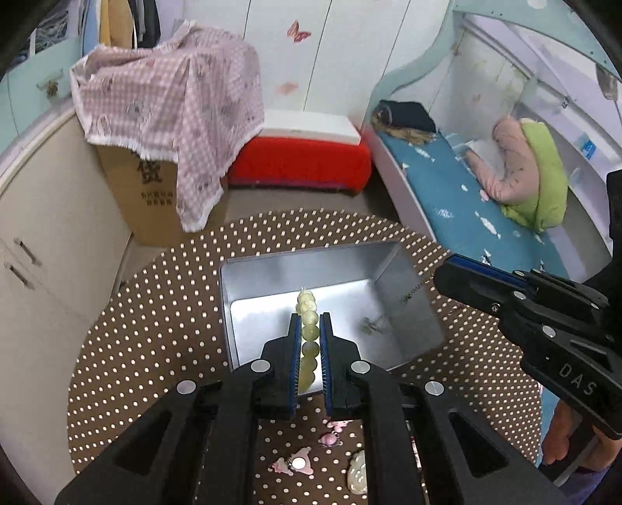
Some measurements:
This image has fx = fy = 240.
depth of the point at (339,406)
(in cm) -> 6.6 cm.
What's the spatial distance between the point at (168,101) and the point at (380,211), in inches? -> 48.9 in.
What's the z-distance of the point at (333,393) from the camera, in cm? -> 7.1 cm.
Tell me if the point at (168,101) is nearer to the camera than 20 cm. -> No.
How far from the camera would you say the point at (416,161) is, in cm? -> 102.7 cm.
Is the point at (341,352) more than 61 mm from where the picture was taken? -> Yes.
